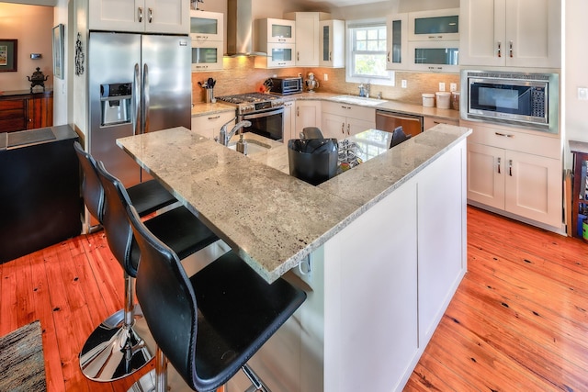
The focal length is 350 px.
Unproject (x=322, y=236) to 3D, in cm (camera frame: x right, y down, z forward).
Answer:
(8, 11, 92)

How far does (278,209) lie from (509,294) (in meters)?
2.14

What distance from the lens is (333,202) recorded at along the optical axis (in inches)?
44.7

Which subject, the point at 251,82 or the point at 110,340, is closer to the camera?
the point at 110,340

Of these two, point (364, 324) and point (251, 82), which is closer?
point (364, 324)

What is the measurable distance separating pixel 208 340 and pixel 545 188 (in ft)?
11.0

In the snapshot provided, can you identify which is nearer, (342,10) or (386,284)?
(386,284)

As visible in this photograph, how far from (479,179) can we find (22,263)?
425 centimetres

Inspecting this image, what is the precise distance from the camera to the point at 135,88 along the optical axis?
10.3 feet

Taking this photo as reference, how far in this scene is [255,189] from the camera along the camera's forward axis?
1251mm

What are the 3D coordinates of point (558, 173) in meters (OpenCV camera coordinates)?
(2.30, -0.19, 3.06)

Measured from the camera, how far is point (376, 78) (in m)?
5.17

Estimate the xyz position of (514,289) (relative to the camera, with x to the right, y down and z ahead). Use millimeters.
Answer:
(1554, 662, 2477)

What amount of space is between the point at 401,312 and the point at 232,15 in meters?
4.70

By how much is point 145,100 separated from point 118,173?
28.3 inches

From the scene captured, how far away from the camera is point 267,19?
15.7 ft

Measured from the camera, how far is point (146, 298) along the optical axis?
1.05m

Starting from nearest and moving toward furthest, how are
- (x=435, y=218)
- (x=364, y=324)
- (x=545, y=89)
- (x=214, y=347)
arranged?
(x=214, y=347), (x=364, y=324), (x=435, y=218), (x=545, y=89)

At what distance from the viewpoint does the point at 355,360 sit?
4.27ft

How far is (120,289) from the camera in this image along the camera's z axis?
2.49 metres

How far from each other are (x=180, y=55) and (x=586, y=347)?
3.77m

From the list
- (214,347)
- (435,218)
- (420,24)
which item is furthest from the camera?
(420,24)

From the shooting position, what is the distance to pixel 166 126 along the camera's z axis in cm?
345
